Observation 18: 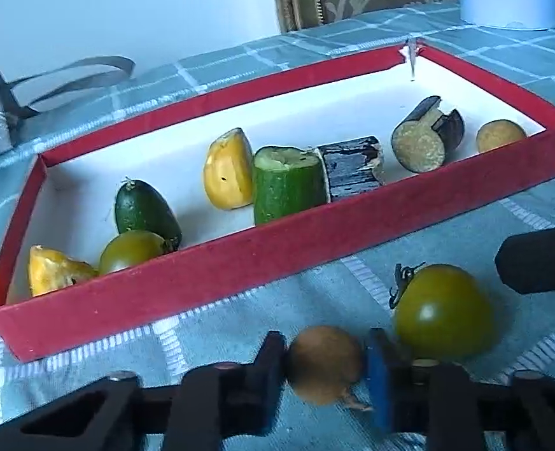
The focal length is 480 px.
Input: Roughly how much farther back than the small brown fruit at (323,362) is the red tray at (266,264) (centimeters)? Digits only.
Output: 7.0
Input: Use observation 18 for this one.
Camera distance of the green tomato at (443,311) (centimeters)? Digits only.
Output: 14.5
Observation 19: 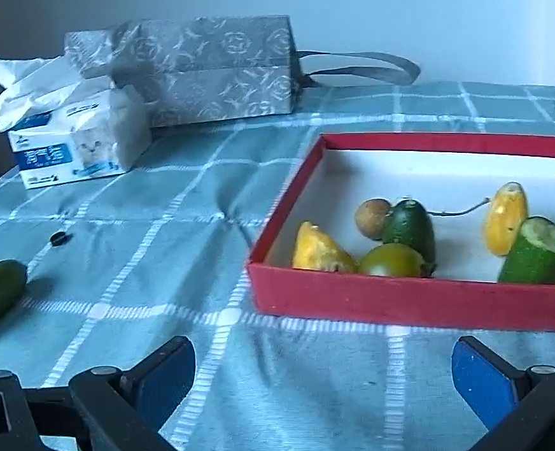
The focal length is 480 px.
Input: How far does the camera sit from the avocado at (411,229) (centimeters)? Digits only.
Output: 25.1
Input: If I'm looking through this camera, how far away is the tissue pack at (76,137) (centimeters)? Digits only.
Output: 43.7
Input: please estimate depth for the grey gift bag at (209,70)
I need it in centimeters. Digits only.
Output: 53.6
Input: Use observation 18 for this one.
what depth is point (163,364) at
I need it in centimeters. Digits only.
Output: 18.4
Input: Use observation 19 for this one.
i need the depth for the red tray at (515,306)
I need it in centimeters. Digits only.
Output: 20.3
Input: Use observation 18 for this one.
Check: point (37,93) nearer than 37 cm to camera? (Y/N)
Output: N.
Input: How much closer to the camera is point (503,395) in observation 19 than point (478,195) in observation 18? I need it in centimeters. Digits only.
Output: 12.2
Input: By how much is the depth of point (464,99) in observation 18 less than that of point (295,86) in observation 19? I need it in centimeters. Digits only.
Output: 26.8
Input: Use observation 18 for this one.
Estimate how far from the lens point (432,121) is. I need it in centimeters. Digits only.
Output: 24.7
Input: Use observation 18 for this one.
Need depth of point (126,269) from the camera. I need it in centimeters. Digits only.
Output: 18.5
